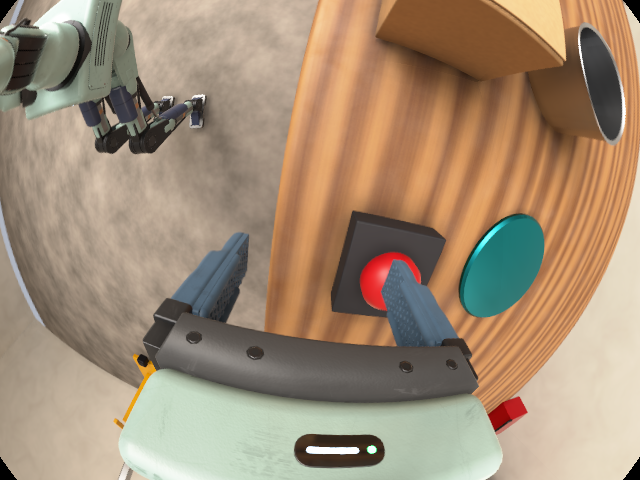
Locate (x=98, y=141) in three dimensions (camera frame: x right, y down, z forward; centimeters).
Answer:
(-78.7, -35.0, 50.5)

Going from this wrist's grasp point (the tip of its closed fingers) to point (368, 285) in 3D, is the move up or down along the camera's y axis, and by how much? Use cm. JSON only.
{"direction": "down", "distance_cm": 2.6}

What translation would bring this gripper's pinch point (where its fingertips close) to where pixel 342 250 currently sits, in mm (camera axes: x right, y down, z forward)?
(25, -5, 102)

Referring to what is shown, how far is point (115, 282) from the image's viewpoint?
1.280m

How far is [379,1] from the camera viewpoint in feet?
0.474

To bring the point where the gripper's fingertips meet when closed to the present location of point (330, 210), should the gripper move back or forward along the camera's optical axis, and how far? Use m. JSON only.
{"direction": "forward", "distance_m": 0.089}

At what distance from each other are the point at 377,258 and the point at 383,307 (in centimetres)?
4.9

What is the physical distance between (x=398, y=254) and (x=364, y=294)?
51 mm

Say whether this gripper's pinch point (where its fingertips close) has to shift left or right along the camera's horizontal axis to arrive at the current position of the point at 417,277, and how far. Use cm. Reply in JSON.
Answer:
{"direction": "right", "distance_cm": 9.5}

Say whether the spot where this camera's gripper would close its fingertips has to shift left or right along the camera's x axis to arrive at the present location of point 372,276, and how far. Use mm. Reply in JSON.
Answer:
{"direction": "right", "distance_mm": 49}

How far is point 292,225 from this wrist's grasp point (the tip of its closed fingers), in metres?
0.105

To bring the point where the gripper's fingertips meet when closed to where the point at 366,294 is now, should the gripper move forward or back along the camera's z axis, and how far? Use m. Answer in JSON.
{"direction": "forward", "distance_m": 0.067}

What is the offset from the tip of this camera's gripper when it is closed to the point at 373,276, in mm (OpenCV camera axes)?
(50, 17, 58)

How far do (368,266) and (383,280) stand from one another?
0.078 ft

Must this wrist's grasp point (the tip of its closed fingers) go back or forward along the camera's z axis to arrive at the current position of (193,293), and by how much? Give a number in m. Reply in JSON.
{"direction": "back", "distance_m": 0.071}

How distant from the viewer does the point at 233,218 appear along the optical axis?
108.5 centimetres

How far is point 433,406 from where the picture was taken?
0.148ft

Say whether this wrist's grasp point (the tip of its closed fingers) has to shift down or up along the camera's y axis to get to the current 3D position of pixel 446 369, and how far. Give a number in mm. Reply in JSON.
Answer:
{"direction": "down", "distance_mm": 24}

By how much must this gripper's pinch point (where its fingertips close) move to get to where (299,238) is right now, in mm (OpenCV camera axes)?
(-22, -18, 102)

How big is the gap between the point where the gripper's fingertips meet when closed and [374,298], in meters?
0.088
